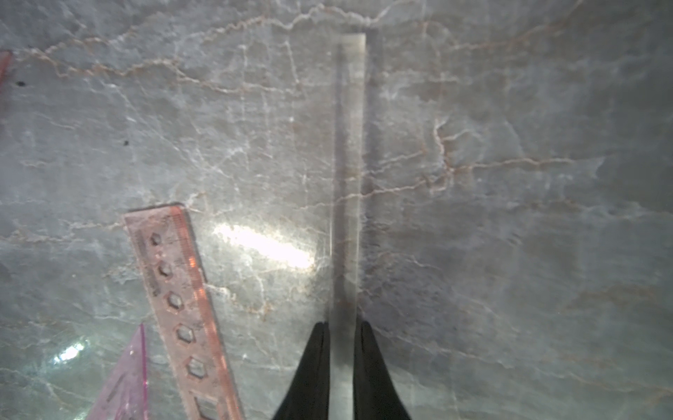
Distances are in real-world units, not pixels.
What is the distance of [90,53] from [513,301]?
18.6 centimetres

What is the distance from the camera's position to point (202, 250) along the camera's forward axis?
104mm

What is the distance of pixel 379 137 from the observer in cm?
8.2

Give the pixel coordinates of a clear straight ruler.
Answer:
[348,163]

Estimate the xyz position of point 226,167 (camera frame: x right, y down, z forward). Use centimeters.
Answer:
(-4.4, -1.4, 9.4)

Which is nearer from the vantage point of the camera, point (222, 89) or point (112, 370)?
point (222, 89)

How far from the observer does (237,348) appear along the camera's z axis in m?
0.112

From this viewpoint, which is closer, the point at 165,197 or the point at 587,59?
the point at 587,59

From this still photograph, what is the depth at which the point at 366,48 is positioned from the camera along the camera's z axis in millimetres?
77

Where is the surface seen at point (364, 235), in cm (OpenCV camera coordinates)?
(1.0, 1.1, 9.0)

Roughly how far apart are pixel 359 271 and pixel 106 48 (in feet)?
0.422

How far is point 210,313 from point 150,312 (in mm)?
33

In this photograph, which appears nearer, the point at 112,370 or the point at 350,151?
the point at 350,151

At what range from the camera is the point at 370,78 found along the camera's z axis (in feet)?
0.258

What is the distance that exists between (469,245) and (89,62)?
0.529 ft

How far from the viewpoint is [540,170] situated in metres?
0.076

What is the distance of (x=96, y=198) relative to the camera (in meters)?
0.107

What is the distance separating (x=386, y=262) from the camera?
9.1 cm
